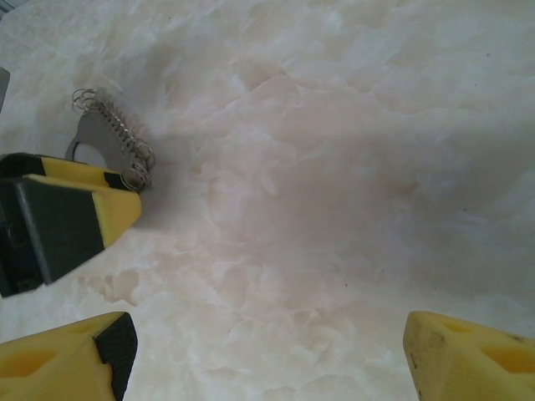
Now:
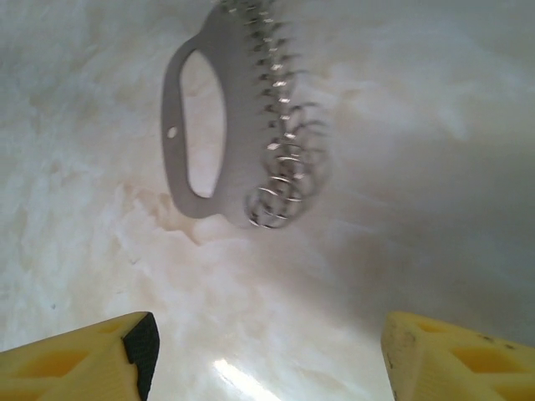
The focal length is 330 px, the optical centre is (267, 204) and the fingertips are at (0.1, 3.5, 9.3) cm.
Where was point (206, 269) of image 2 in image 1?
[143, 321]
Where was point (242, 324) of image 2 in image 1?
[171, 353]
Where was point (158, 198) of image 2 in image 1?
[104, 280]
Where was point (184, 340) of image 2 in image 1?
[133, 381]
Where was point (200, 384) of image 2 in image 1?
out of view
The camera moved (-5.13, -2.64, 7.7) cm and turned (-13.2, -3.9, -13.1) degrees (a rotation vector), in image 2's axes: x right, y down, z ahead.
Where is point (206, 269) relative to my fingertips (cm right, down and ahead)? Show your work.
In image 1: (143, 321)
Lens distortion: small
Corrected for the turn = (143, 321) rotated by (13.2, 3.9, 13.1) degrees = (159, 213)
Parallax in y = 213 − 269 = -56 px
Pixels from centre = 213 − 204 = 9 px
Depth = (focal length × move down − pixels from centre × move ahead) / parallax = (330 × (-2.64) − 9 × 7.7) / (-56) = (-871.2 − 69.3) / (-56) = -940.5 / (-56) = 16.8 cm
Right of the camera = (x − centre x) × depth / focal length = (206 − 267) × 16.8 / 330 = -3.1 cm
Down from the camera = (y − centre y) × depth / focal length = (269 − 204) × 16.8 / 330 = 3.3 cm
Offset = (right, down, depth) − fingertips = (-3.1, 3.3, 16.8) − (0.1, 3.5, 9.3) = (-3.2, -0.2, 7.5) cm
Between the fingers? no
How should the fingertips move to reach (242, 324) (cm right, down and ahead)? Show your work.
In image 1: (171, 353)
Lens distortion: small
Corrected for the turn = (171, 353) rotated by (13.2, 3.9, 13.1) degrees = (180, 247)
Parallax in y = 247 − 324 = -77 px
Pixels from centre = 247 − 204 = 43 px
Depth = (focal length × move down − pixels from centre × move ahead) / parallax = (330 × (-2.64) − 43 × 7.7) / (-77) = (-871.2 − 331.1) / (-77) = -1202.3 / (-77) = 15.6 cm
Right of the camera = (x − centre x) × depth / focal length = (242 − 267) × 15.6 / 330 = -1.2 cm
Down from the camera = (y − centre y) × depth / focal length = (324 − 204) × 15.6 / 330 = 5.7 cm
Offset = (right, down, depth) − fingertips = (-1.2, 5.7, 15.6) − (0.1, 3.5, 9.3) = (-1.3, 2.2, 6.3) cm
Between the fingers? no
